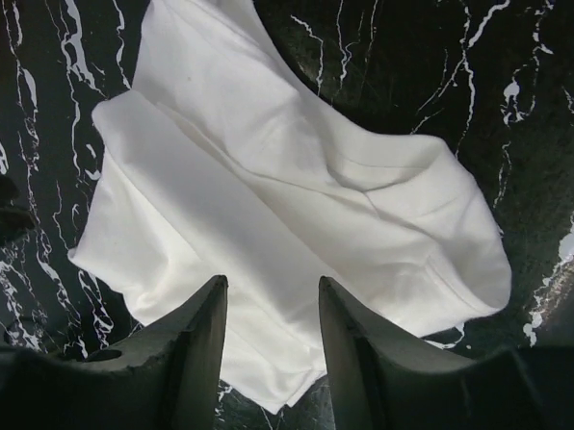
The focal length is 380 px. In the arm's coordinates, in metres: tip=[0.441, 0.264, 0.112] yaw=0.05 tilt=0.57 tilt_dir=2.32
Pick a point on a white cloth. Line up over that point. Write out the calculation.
White cloth: at (237, 177)
Spot straight below the gripper: (330, 208)
Offset right in the image ≈ -0.053 m
Offset up in the image ≈ 0.018 m
Image right, in the arm's axes = (cos(yaw), sin(yaw)) = (cos(0.05), sin(0.05)) = (0.999, 0.050)
Image up, in the arm's axes = (-sin(yaw), cos(yaw)) = (-0.050, 0.999)
Move = offset right × image right + offset up × image up = -0.053 × (0.999, 0.050) + 0.018 × (-0.050, 0.999) = (-0.054, 0.015) m
Target = tip + move = (0.441, 0.264) + (-0.054, 0.015) = (0.387, 0.279) m
Distance to move = √((-0.054)² + 0.015²) = 0.056 m
Already lined up (within 0.02 m)? 0.056 ≥ 0.02, so no
